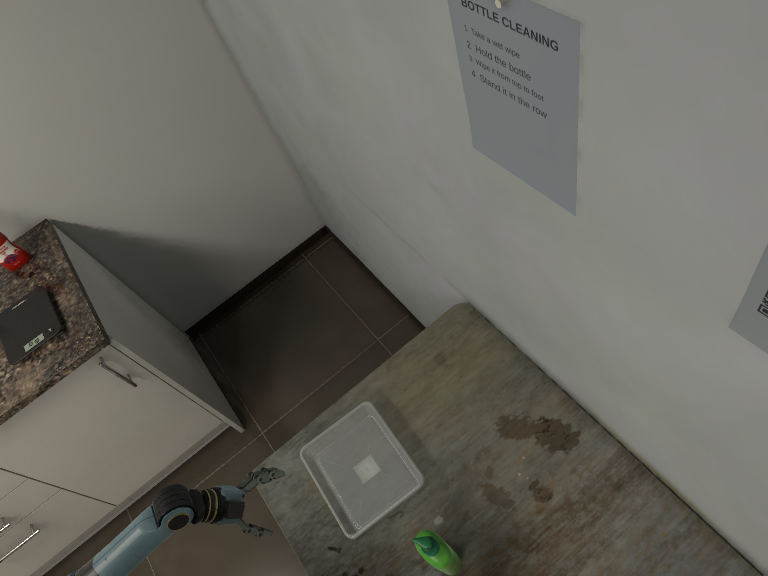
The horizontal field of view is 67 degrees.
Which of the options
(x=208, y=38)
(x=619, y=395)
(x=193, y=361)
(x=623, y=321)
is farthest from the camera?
(x=193, y=361)

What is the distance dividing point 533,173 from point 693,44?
349 millimetres

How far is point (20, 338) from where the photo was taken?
64.75 inches

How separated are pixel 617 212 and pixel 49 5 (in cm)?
163.1

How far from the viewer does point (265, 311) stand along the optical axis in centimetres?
264.8

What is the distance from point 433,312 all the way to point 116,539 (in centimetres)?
121.0

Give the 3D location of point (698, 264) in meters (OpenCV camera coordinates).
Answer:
(0.350, -0.026, 0.642)

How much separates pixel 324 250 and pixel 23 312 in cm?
133.1

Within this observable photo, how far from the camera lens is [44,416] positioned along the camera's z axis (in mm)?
1685

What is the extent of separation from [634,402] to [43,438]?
64.91 inches

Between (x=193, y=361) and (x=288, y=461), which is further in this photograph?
(x=193, y=361)

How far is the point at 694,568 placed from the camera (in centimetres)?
110.9

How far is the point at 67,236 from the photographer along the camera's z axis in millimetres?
2017

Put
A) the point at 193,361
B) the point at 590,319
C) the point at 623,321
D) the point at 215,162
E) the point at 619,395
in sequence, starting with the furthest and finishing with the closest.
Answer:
the point at 193,361, the point at 215,162, the point at 619,395, the point at 590,319, the point at 623,321

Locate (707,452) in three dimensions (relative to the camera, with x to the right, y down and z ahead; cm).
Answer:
(52.6, 26.7, 93.8)

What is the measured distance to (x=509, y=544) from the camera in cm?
121.1

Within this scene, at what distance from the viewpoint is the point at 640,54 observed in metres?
0.52

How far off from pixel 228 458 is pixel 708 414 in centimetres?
189.7

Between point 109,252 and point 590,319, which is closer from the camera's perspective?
point 590,319

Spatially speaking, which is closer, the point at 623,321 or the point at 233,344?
the point at 623,321

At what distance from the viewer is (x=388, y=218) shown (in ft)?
5.47

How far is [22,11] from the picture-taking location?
1549 mm

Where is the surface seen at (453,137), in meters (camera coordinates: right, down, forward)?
(0.114, -0.248, 0.950)
